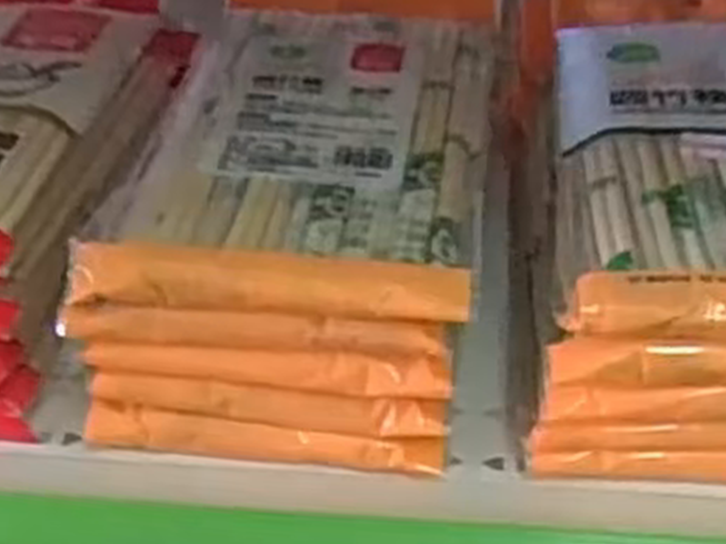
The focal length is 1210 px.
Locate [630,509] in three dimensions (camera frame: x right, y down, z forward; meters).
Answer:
(0.086, 0.076, 0.384)

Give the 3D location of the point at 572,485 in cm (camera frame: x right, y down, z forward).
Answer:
(6.7, 6.8, 38.1)

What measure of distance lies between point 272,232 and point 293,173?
0.121 feet

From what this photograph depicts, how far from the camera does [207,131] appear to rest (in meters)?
0.421

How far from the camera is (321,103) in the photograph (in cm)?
43.6

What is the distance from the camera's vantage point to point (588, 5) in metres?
0.528

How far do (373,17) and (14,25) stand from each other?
148mm

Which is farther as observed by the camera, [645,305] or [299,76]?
[299,76]

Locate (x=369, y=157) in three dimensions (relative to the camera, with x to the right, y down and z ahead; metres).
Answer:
(0.002, -0.036, 0.404)

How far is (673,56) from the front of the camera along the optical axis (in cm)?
46.9

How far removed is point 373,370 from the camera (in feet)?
1.194

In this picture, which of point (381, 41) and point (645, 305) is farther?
point (381, 41)

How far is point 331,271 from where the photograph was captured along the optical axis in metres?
0.348

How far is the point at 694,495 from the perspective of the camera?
38.1 cm

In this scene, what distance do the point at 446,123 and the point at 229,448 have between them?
0.138 metres

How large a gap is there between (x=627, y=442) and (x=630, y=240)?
2.38 inches

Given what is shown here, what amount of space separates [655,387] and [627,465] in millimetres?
35

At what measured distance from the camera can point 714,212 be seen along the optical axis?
0.373m

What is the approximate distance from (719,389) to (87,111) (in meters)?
0.249

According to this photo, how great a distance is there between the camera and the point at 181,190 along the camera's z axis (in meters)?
0.385
